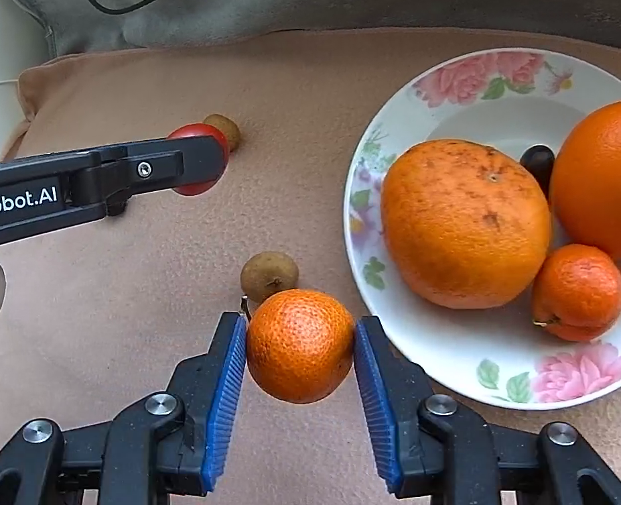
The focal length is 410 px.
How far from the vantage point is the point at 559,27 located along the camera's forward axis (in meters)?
0.176

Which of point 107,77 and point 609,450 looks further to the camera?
point 107,77

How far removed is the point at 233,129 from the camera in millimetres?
237

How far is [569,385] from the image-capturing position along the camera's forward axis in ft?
0.410

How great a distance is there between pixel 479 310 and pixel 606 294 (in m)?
0.055

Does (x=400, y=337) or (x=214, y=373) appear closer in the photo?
(x=214, y=373)

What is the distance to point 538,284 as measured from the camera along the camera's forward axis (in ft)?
0.447

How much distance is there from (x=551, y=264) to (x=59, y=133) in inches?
15.71

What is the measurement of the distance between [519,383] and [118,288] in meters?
0.225

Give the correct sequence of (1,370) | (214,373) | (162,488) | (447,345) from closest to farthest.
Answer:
1. (162,488)
2. (214,373)
3. (447,345)
4. (1,370)

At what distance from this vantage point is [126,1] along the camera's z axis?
0.859 feet

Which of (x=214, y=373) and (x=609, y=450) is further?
(x=609, y=450)

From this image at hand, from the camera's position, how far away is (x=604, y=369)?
12.2 cm

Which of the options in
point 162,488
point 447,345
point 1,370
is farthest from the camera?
point 1,370

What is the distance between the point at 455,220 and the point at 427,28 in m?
0.151

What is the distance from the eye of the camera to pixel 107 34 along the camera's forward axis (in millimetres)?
319

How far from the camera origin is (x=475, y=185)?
12.8cm

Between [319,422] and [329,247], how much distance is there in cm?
8.4

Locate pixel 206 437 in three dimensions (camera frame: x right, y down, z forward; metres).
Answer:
(-0.020, 0.036, 0.073)

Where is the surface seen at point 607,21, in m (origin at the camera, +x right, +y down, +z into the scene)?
(0.164, -0.121, 0.155)

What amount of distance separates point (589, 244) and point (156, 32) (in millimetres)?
338

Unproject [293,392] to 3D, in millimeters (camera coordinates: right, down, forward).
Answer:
(-5, 40, 113)

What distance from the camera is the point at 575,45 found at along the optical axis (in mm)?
180
